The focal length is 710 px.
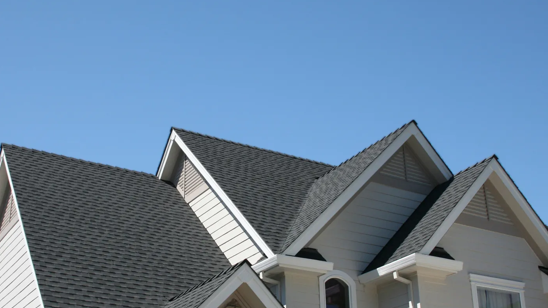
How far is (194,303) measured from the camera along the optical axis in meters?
10.0

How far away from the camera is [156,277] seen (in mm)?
12773

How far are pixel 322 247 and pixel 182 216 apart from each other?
383 cm

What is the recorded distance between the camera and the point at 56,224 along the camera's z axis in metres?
13.5

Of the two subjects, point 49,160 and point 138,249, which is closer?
point 138,249

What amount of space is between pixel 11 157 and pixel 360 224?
783 centimetres

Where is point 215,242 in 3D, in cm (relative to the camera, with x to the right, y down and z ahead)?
(-125, 188, 1520)

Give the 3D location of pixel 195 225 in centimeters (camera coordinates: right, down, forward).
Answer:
(-172, 158, 1567)

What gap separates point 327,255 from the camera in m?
13.5

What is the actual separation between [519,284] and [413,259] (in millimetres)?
3190

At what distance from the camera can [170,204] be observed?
1638 centimetres

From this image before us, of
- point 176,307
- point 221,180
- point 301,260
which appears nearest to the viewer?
point 176,307

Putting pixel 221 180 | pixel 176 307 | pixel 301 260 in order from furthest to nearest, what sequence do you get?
1. pixel 221 180
2. pixel 301 260
3. pixel 176 307

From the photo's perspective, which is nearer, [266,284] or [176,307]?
[176,307]

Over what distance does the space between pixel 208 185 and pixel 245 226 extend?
2367mm

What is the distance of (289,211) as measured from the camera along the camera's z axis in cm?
1477

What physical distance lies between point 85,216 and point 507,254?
8.68m

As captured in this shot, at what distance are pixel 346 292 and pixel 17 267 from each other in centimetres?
639

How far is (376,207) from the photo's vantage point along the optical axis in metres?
14.7

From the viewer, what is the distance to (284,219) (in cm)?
1435

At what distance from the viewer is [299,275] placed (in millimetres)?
12864

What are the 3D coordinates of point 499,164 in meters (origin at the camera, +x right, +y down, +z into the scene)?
(4.70, 0.21, 14.57)
